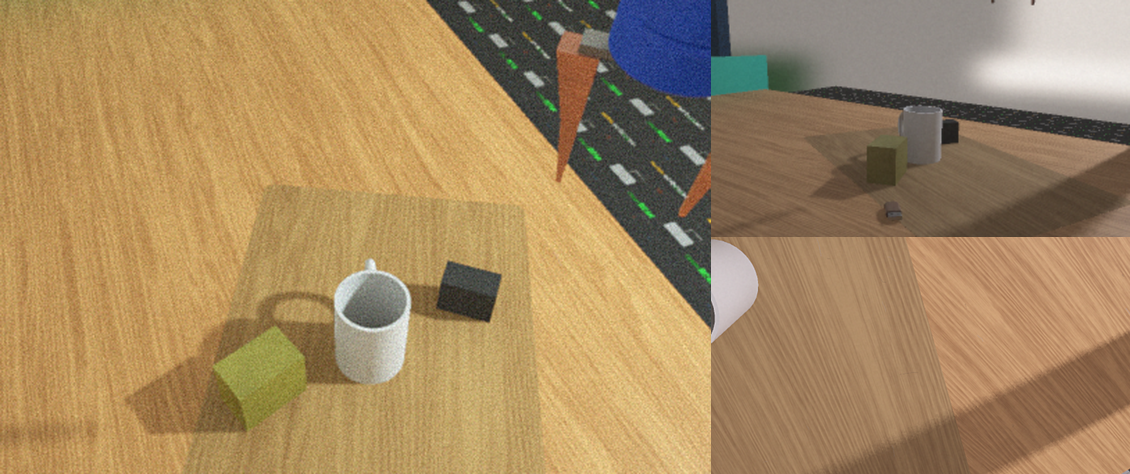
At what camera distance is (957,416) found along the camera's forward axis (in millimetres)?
416

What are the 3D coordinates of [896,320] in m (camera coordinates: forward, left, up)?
(0.373, 0.021, 0.031)

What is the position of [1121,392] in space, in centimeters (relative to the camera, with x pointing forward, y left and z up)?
(41.6, -19.7, -3.6)

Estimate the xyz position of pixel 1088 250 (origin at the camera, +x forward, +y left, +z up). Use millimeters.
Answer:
(360, -140, 88)

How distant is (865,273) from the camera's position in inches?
13.94

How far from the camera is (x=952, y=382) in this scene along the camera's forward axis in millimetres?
401

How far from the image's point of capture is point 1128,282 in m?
0.373

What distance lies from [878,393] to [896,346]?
0.052 m

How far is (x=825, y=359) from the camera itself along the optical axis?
38.2 centimetres

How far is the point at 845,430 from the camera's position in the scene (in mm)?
414

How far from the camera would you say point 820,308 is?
364mm

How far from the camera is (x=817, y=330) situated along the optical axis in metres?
0.371

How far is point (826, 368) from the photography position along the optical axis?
1.267ft

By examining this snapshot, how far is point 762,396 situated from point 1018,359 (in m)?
0.249
